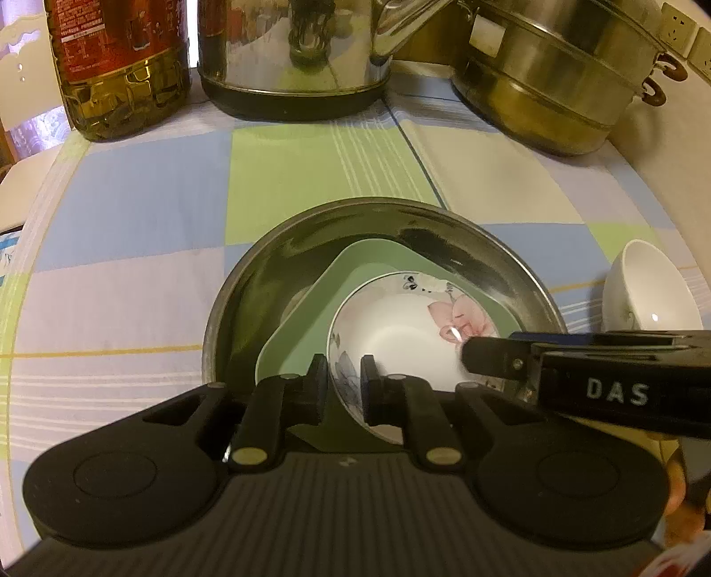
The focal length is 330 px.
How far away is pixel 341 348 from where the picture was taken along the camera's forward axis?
0.17 metres

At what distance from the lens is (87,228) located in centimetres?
20.9

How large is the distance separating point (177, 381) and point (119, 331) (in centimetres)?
5.5

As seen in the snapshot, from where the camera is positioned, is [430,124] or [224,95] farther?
[430,124]

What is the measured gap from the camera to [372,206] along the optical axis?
21.3 centimetres

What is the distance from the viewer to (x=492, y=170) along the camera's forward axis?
30.6 cm

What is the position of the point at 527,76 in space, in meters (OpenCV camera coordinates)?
(0.200, -0.228, 0.275)

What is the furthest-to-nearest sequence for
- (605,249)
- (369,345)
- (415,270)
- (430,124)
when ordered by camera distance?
(430,124) > (605,249) > (415,270) > (369,345)

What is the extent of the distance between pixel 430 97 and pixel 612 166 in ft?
1.06

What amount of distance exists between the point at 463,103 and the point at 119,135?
425 millimetres

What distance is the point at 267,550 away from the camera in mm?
36

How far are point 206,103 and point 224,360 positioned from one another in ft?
1.03

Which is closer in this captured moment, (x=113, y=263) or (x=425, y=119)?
(x=113, y=263)

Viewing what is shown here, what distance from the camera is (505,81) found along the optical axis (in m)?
0.30

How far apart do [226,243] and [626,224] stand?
17.69 inches

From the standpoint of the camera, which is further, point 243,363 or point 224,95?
point 224,95

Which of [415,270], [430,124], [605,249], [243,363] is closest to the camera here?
[243,363]

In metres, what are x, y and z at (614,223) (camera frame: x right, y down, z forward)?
(0.324, -0.070, 0.300)

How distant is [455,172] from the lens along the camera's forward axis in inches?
11.55

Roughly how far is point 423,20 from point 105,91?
306 millimetres

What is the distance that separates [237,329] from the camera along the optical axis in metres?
0.16

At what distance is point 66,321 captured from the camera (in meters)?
0.17

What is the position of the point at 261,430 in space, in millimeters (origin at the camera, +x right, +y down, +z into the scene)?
(-20, 35, 70)
